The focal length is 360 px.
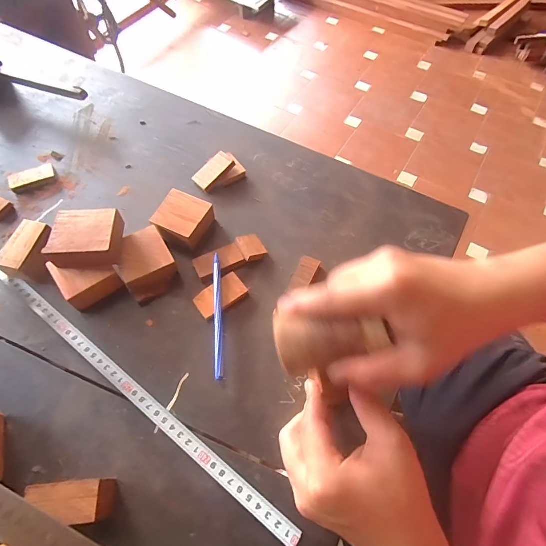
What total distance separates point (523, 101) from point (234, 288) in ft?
7.491

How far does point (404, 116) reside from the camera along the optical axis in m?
1.859

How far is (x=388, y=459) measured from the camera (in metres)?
0.240

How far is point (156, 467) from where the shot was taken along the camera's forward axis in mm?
310

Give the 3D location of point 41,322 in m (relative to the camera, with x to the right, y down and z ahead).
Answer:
(-0.242, 0.051, 0.371)

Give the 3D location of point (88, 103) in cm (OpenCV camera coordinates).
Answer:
(-28.5, -26.1, 55.0)

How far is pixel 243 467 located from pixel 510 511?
0.237 meters

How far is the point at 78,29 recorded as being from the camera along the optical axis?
4.252 feet

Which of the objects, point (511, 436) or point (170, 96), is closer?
point (511, 436)

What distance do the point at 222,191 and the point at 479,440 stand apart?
42.0 centimetres

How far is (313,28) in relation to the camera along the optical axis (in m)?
2.257

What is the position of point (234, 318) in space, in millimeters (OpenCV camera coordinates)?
(-41, 49, 378)

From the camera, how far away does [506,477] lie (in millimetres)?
336

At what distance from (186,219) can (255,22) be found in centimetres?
240.0

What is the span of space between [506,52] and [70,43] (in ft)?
7.743

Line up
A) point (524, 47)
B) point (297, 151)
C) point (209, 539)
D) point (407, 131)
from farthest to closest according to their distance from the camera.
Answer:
point (524, 47) > point (407, 131) > point (297, 151) > point (209, 539)

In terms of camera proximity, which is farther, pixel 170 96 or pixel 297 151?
pixel 170 96

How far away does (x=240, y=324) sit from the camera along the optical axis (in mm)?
374

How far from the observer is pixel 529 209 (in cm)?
157.7

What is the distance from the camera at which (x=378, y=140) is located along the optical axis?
1751 millimetres

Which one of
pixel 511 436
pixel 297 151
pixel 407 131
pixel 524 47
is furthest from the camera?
pixel 524 47

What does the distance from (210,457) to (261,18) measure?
2669 mm

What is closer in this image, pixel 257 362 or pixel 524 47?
pixel 257 362
